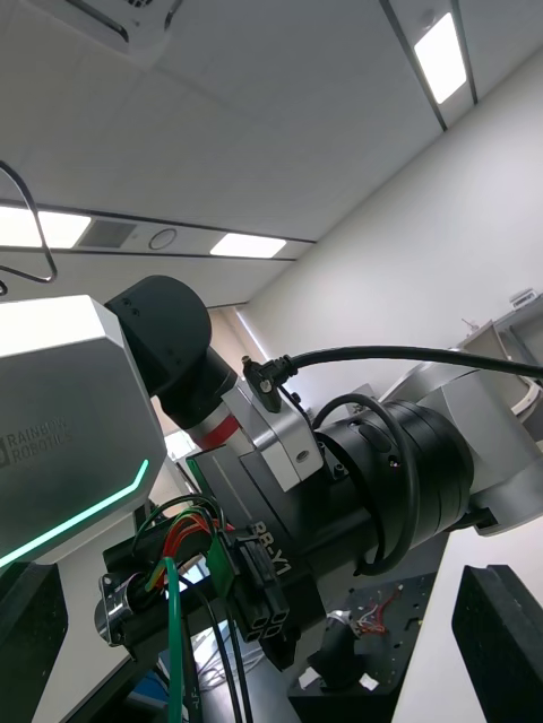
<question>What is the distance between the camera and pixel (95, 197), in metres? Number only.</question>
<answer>2.53</answer>
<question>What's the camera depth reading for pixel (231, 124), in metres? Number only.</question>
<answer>2.65</answer>
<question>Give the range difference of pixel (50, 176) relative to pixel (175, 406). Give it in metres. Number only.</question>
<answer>1.74</answer>
